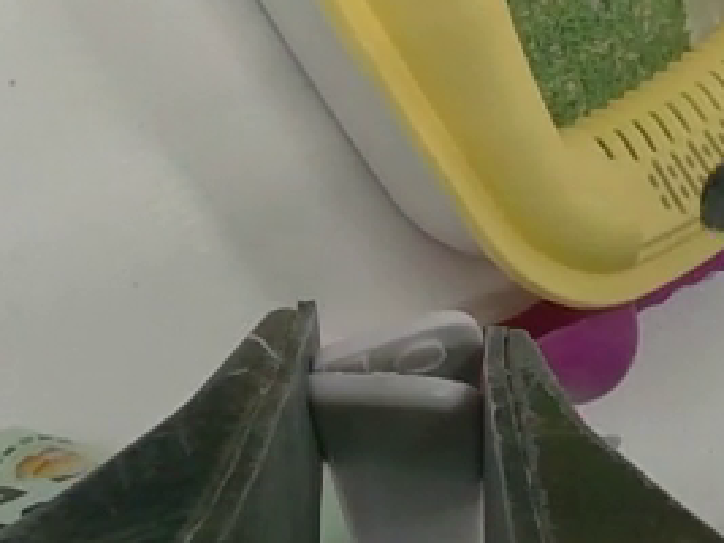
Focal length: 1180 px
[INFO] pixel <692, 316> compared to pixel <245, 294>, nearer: pixel <245, 294>
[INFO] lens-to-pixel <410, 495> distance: 15.6 centimeters
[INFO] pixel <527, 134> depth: 42.4 centimeters
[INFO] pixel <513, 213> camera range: 43.7 centimeters
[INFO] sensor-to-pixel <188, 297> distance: 46.1 centimeters
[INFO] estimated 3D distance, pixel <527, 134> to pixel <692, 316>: 20.9 centimeters
